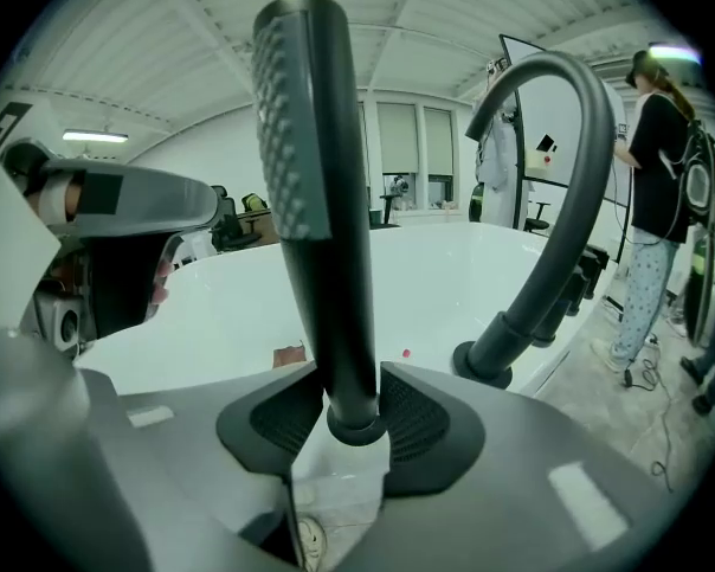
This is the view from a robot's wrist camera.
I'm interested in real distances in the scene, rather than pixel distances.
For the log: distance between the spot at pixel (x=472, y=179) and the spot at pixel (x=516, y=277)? Roughly 347 centimetres.
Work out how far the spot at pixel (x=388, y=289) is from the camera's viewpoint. I'd say 79 centimetres.
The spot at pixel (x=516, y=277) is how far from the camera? Around 59 centimetres.
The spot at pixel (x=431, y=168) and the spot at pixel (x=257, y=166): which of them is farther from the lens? The spot at pixel (x=431, y=168) lies farther out.
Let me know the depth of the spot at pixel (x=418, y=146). The camera is 265 centimetres from the spot at pixel (x=418, y=146).
